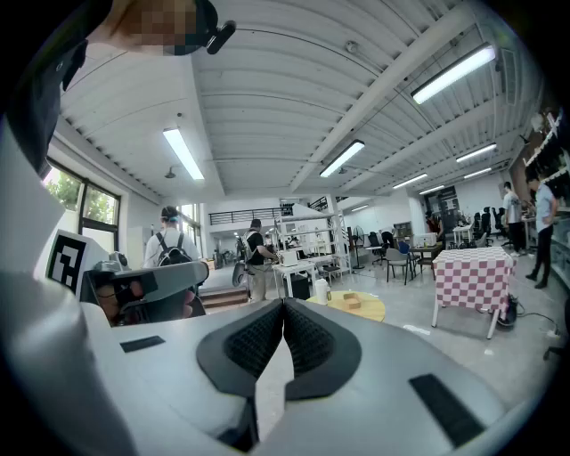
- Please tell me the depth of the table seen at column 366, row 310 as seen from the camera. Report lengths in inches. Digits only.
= 27.9
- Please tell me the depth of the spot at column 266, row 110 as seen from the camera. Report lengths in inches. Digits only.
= 55.0
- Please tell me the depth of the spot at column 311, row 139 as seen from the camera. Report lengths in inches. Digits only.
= 81.5
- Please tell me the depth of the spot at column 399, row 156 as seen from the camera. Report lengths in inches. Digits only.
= 93.2
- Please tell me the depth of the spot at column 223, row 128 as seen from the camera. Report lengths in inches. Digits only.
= 60.7
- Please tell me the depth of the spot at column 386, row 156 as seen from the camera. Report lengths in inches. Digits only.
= 102.2
